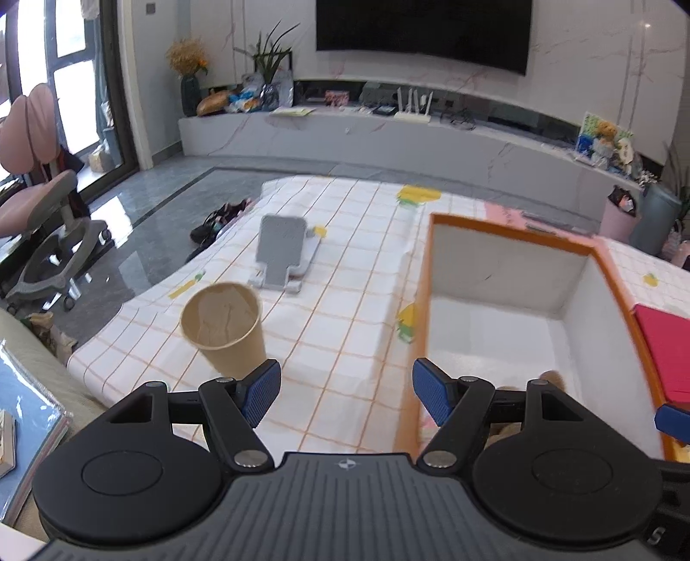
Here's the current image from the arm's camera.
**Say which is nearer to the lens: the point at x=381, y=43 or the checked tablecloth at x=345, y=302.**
the checked tablecloth at x=345, y=302

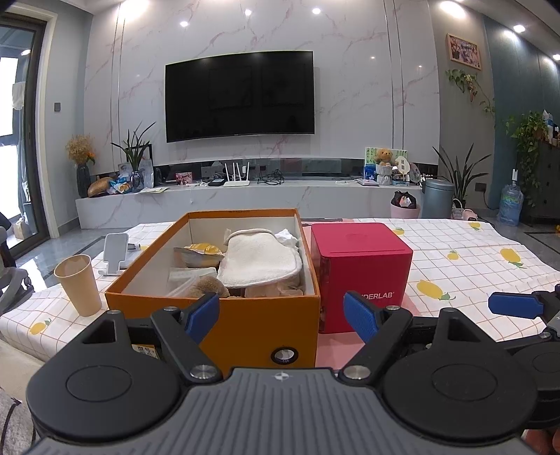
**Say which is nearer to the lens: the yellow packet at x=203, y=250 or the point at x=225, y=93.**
the yellow packet at x=203, y=250

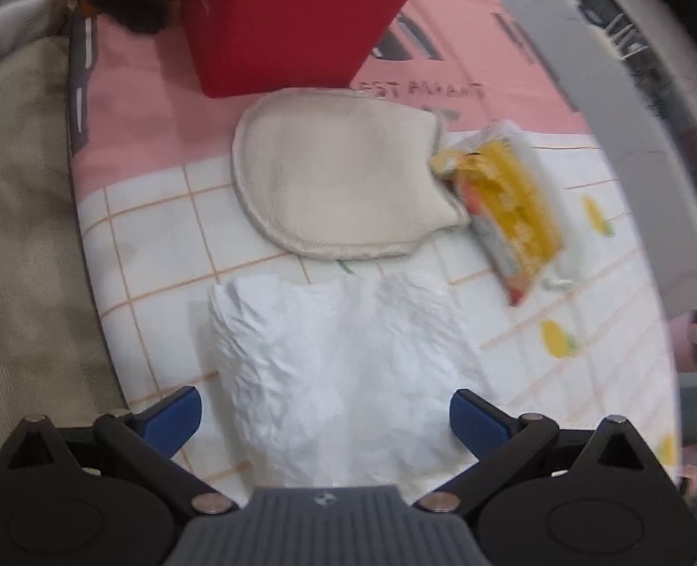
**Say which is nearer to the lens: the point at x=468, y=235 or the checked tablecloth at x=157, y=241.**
the checked tablecloth at x=157, y=241

